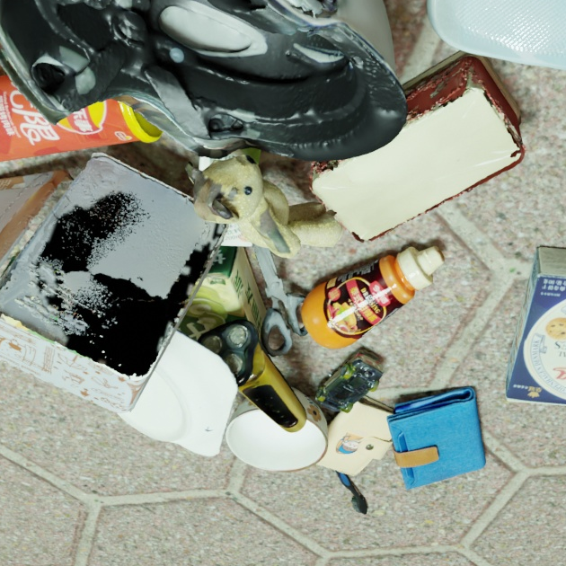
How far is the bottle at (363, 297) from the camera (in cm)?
79.6
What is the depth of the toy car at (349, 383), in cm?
90.2
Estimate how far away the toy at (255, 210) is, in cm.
66.7
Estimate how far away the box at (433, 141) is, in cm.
67.6
